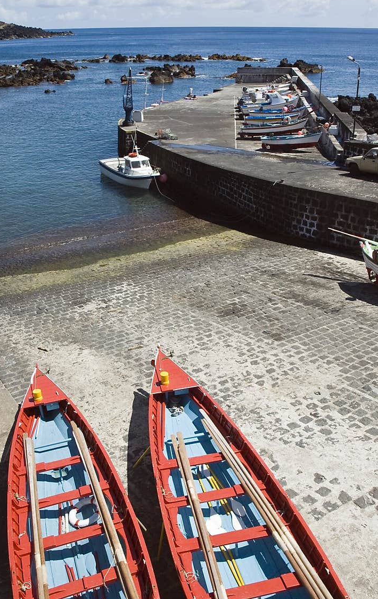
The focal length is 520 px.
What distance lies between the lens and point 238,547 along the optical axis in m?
7.32

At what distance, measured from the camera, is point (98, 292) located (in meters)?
17.8

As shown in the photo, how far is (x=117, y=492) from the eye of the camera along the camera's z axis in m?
7.97

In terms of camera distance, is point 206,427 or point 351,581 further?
point 206,427

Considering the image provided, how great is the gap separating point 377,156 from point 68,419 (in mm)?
18473

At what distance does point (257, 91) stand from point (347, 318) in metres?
45.6

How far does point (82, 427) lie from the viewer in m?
9.56

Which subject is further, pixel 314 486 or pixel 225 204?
pixel 225 204

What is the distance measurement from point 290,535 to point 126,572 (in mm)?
2233

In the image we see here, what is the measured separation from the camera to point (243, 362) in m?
12.9

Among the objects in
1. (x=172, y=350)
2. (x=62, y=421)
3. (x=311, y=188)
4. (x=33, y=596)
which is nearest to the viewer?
(x=33, y=596)

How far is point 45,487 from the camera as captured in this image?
337 inches

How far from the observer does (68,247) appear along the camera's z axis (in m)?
23.5

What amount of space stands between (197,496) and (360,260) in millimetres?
13989

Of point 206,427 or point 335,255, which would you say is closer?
point 206,427

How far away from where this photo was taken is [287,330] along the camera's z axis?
1446 cm

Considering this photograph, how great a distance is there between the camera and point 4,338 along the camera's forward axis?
14.8 meters

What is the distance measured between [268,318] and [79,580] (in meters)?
9.85

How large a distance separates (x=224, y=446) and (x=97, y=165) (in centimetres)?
3250

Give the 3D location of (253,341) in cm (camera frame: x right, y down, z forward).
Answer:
(173, 112, 1391)

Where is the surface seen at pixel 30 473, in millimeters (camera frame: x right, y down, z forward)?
(-2539, 2787, 8274)

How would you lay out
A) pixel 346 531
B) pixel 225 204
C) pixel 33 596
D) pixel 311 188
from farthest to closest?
pixel 225 204
pixel 311 188
pixel 346 531
pixel 33 596

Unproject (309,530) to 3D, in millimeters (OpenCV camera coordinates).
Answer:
(1622, 3104, 6917)
